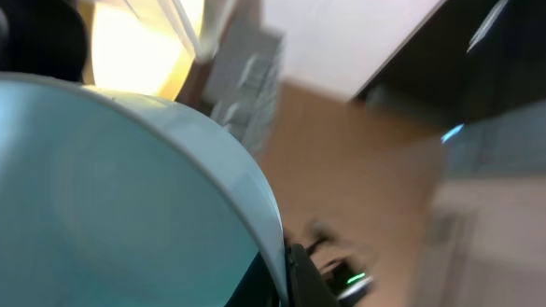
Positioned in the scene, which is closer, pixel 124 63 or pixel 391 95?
pixel 124 63

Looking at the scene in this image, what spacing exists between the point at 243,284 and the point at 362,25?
0.737 meters

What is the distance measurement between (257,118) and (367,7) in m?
0.342

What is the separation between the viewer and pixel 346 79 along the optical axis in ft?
3.211

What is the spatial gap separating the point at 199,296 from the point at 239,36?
494mm

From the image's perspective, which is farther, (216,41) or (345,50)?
(345,50)

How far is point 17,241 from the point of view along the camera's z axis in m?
0.113

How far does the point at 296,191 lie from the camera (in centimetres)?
113.0

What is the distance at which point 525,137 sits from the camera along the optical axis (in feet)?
3.924

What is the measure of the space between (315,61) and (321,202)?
513mm

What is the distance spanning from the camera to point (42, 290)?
117 millimetres

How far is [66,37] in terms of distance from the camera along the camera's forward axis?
0.552ft

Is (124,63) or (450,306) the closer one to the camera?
(124,63)

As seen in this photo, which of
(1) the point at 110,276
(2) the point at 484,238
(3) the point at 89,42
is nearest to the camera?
(1) the point at 110,276

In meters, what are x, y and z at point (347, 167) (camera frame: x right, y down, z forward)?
(0.284, 0.053, 1.148)

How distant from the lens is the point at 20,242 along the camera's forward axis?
0.114 meters

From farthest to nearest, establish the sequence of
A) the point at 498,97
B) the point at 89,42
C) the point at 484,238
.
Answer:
the point at 484,238 > the point at 498,97 > the point at 89,42

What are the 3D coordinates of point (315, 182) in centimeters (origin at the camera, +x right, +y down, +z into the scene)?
(16.1, 10.8, 113.7)

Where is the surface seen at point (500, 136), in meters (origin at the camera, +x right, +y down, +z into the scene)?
(0.969, -0.072, 1.259)

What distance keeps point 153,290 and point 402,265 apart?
1166 millimetres

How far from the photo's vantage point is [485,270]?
1.175m

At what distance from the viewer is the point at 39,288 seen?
117 millimetres
